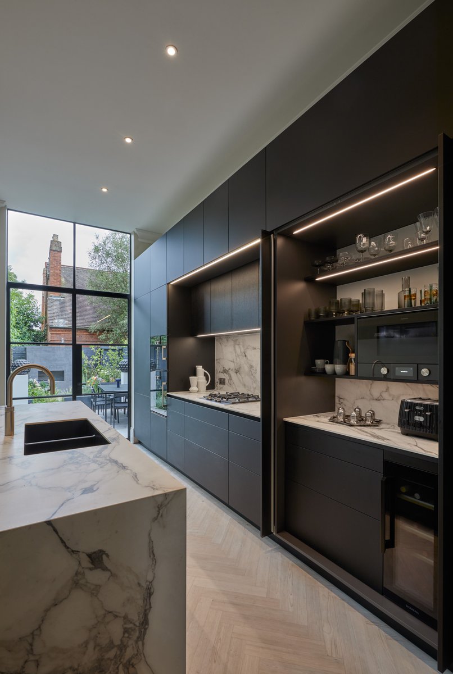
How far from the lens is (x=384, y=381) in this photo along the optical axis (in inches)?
80.7

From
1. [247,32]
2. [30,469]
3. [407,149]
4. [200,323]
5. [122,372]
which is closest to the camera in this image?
[30,469]

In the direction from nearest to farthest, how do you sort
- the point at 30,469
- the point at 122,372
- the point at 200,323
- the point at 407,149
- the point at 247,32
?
the point at 30,469 → the point at 407,149 → the point at 247,32 → the point at 200,323 → the point at 122,372

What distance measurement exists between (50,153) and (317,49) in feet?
8.26

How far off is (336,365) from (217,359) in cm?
205

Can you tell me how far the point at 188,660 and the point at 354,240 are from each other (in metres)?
2.61

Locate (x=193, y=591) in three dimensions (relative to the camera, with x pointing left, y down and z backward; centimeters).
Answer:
(19, 144, -194)

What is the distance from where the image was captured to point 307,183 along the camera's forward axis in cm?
212

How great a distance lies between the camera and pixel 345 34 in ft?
6.61

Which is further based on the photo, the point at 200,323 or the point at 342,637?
the point at 200,323

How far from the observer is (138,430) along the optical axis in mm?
5023

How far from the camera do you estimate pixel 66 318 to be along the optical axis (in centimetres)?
486

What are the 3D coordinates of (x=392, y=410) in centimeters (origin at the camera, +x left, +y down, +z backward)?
(-108, 48, -224)

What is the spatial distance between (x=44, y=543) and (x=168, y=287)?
3442 millimetres

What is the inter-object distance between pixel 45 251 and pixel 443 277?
481 centimetres

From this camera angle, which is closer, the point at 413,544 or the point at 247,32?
the point at 413,544

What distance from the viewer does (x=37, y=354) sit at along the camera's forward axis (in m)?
4.64

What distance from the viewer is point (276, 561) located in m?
2.20

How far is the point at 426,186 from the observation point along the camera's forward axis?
172 centimetres

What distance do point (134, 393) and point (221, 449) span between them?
263 centimetres

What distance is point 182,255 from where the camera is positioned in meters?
3.71

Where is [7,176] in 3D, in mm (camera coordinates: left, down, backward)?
(2362, -1731, -3693)

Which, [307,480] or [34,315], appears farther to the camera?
[34,315]
